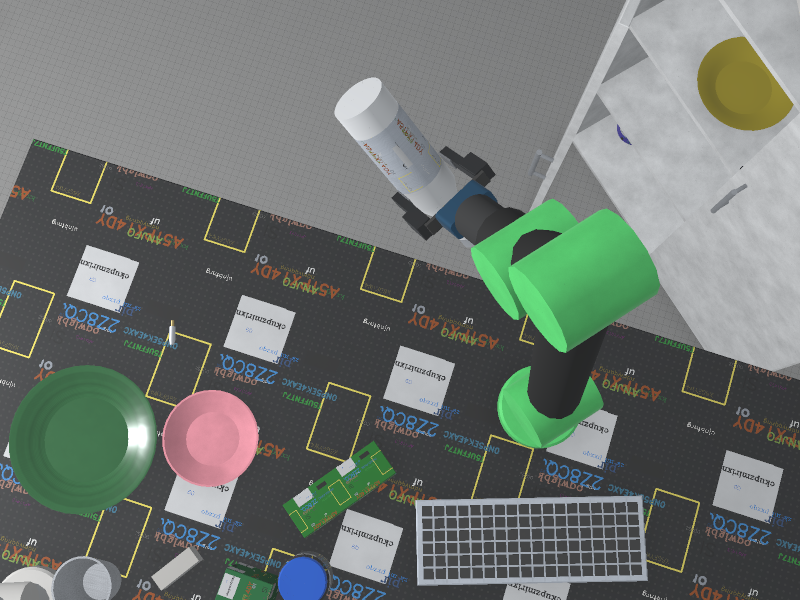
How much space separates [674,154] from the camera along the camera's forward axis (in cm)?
217.4

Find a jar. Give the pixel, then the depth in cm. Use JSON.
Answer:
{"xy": [305, 577], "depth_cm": 143.9}

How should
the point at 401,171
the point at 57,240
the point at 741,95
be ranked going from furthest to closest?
the point at 741,95
the point at 57,240
the point at 401,171

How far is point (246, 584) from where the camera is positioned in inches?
55.80

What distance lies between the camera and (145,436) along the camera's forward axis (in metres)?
1.565

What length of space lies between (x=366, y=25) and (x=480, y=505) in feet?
4.890

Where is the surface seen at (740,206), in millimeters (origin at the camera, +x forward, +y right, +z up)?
(1848, 640, 176)

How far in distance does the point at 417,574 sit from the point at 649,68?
1285 millimetres

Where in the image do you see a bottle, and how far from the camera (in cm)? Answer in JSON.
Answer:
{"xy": [397, 146], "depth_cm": 131.3}

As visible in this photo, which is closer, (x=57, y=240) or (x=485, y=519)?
(x=485, y=519)

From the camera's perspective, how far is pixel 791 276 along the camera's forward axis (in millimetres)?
1814

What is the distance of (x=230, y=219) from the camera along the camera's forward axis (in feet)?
5.413

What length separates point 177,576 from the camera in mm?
1504

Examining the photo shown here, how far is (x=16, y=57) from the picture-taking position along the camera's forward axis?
2.567 meters

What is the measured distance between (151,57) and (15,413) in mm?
1292

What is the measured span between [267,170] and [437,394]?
110.9cm

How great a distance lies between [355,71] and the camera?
2561mm

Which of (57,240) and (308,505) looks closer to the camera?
(308,505)

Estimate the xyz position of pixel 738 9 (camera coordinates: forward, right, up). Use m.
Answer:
(1.557, 0.536, 0.460)
